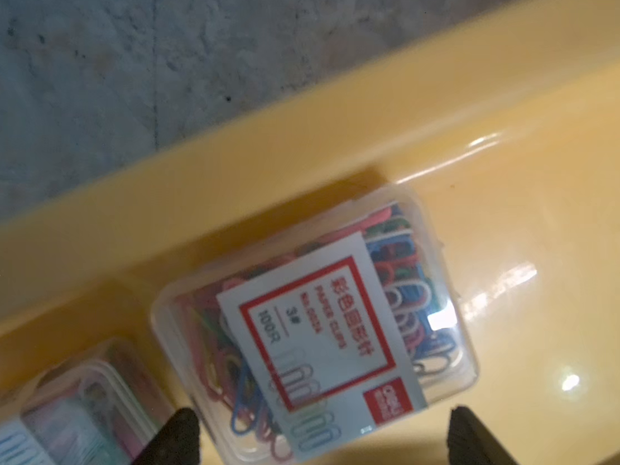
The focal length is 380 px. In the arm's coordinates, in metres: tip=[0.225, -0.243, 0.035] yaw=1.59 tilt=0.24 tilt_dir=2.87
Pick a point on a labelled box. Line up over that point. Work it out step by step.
Labelled box: at (316, 331)
Where the gripper would land: (322, 420)
Gap right in the picture ≈ -0.002 m
Gap up in the picture ≈ 0.024 m
Picture right, in the arm's axes = (cos(yaw), sin(yaw)) = (cos(1.59), sin(1.59)) = (-0.019, 1.000)
Picture up, in the arm's axes = (-sin(yaw), cos(yaw)) = (-1.000, -0.019)
Move = gap right * picture right + gap up * picture up = -0.002 * (-0.019, 1.000) + 0.024 * (-1.000, -0.019) = (-0.024, -0.002) m
Target = tip + move = (0.225, -0.243) + (-0.024, -0.002) = (0.201, -0.245) m
Distance to move = sqrt((-0.024)^2 + (-0.002)^2) = 0.024 m
Already lined up (within 0.02 m)? 0.024 >= 0.02, so no
